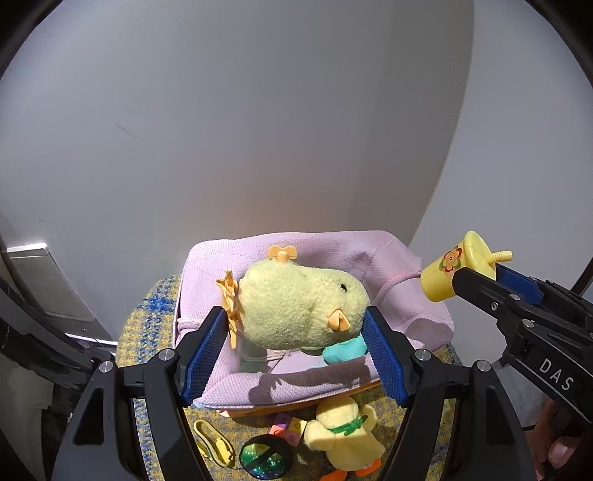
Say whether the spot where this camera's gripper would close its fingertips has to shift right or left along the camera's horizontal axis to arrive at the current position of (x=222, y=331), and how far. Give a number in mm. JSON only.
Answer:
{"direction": "left", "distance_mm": 34}

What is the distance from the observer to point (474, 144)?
0.27 metres

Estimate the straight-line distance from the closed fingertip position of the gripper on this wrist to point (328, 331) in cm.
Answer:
3.1

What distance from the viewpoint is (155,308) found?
359 millimetres

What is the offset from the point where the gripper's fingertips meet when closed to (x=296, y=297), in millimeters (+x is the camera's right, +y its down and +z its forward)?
(1, -14, -26)

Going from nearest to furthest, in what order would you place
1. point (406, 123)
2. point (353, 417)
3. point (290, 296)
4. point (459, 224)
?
point (290, 296) → point (353, 417) → point (406, 123) → point (459, 224)

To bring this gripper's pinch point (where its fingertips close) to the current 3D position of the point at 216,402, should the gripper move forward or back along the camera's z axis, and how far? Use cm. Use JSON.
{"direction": "forward", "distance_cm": 2.5}

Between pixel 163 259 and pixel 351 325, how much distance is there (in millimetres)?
413

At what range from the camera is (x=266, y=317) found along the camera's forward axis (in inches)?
4.06

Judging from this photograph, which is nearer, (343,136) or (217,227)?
(343,136)

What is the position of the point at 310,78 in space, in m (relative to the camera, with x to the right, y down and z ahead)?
(0.021, -0.222, 0.230)

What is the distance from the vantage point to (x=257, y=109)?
252mm

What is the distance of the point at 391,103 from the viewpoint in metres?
0.26

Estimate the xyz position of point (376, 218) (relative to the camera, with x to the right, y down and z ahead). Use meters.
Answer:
(0.155, -0.065, 0.408)

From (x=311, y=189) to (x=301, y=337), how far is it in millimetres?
282

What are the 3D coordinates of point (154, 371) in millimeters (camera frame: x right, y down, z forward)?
(-48, 41, 60)

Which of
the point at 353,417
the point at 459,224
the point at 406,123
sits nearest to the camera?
the point at 353,417

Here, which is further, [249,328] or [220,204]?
[220,204]

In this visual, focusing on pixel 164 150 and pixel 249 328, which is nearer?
pixel 249 328

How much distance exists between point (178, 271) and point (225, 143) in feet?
0.92

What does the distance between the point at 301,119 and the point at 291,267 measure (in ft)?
0.80

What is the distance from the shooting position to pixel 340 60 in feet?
0.70

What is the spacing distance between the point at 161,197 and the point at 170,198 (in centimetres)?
1.7

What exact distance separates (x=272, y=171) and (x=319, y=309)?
26.2cm

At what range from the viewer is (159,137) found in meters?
0.25

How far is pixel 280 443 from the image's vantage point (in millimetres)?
209

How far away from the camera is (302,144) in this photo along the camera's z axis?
0.972 feet
